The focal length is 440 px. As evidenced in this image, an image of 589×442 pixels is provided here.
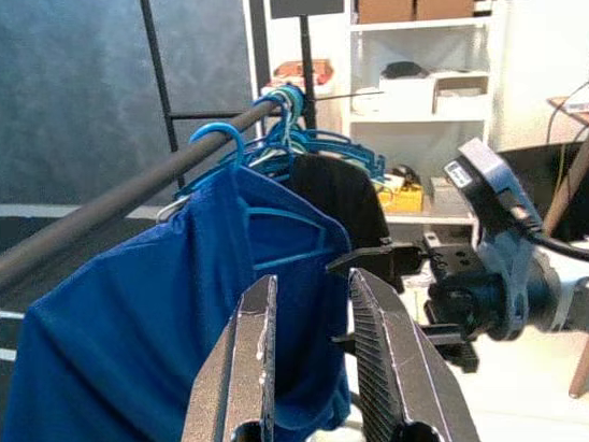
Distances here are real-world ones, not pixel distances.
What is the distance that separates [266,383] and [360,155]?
69.3 cm

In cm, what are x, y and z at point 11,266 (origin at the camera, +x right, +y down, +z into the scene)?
(-12.9, 2.1, 19.1)

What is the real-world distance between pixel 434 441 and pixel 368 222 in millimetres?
672

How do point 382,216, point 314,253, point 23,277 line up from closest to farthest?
point 23,277, point 314,253, point 382,216

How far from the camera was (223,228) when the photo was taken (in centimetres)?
41.8

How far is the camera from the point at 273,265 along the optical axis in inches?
18.83

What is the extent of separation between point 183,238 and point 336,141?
1.308ft

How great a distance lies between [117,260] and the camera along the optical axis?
363 mm

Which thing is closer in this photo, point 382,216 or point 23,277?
point 23,277

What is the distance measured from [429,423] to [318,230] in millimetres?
441

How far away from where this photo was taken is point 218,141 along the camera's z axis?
0.394 m

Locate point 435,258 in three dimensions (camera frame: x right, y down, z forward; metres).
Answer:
(0.109, 0.029, 0.341)

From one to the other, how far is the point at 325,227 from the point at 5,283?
1.186 feet

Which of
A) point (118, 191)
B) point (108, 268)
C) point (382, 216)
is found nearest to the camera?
point (118, 191)

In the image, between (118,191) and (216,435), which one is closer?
(216,435)

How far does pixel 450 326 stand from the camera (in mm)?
309

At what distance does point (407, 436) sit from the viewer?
69mm

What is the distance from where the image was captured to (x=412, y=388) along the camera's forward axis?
7.2 cm

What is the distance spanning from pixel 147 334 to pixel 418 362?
34.5 centimetres

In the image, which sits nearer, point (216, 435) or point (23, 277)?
point (216, 435)

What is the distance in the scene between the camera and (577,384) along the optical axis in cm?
117.1

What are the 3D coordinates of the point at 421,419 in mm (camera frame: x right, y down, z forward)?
(20, 31, 67)

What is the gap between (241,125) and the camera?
1.529 feet
